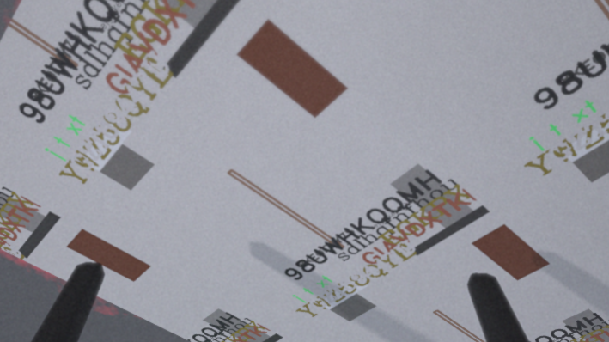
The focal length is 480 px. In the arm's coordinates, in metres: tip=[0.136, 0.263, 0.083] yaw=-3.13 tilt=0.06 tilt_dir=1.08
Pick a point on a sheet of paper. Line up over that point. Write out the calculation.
Sheet of paper: at (330, 157)
Spot straight below the gripper: (292, 179)
Error right in the image: about 0.012 m
Error up in the image: about 0.010 m
Image right, in the arm's axes = (cos(yaw), sin(yaw)) = (cos(-3.13), sin(-3.13)) = (-1.000, -0.012)
Image up, in the arm's axes = (-sin(yaw), cos(yaw)) = (0.012, -1.000)
Move = error right * image right + error up * image up = 0.012 * (-1.000, -0.012) + 0.010 * (0.012, -1.000) = (-0.012, -0.010) m
New position = tip + move = (0.136, 0.263) + (-0.012, -0.010) = (0.124, 0.253) m
Length of the move = sqrt((-0.012)^2 + (-0.010)^2) = 0.016 m
Already lined up (within 0.02 m)? 0.016 < 0.02, so yes
